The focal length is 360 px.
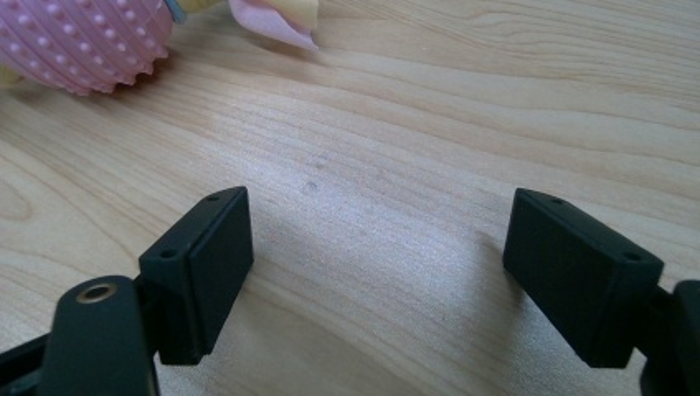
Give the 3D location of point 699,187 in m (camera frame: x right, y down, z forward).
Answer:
(0.111, -0.003, 0.113)

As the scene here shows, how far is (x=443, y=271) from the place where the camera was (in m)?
0.10

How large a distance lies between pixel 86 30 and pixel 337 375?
11.7cm

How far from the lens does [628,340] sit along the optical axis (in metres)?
0.06

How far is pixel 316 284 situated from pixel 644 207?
103 millimetres

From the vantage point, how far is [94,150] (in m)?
0.12

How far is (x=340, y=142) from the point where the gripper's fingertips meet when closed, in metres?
0.03

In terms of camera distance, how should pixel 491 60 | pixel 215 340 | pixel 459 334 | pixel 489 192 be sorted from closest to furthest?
pixel 215 340 → pixel 459 334 → pixel 489 192 → pixel 491 60

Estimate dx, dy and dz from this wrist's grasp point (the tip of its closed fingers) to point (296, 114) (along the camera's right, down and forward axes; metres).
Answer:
(-0.028, -0.036, 0.016)

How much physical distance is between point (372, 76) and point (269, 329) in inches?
3.79

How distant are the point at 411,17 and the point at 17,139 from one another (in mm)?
156

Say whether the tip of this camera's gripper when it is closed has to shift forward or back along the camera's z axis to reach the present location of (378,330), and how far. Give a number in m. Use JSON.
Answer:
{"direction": "back", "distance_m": 0.019}

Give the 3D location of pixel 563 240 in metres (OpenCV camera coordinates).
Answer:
(0.043, 0.008, 0.071)

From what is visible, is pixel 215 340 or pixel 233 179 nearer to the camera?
pixel 215 340

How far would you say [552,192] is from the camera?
0.11m

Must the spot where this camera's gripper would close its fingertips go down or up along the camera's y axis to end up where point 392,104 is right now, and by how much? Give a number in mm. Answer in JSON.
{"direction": "up", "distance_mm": 40}

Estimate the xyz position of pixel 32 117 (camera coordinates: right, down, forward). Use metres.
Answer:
(-0.115, -0.029, 0.129)

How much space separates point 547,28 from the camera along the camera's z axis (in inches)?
5.89

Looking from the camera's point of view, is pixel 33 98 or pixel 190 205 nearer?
pixel 190 205

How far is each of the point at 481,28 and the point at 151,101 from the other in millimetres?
135

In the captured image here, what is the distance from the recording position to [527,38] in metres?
0.15

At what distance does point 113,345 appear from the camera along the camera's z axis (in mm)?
48

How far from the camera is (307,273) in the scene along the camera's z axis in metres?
0.10

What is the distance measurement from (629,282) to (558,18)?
137 millimetres

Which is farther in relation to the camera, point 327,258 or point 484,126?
point 484,126

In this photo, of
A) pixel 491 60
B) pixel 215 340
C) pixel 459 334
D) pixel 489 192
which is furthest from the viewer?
pixel 491 60

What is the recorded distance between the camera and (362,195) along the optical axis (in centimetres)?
11.3
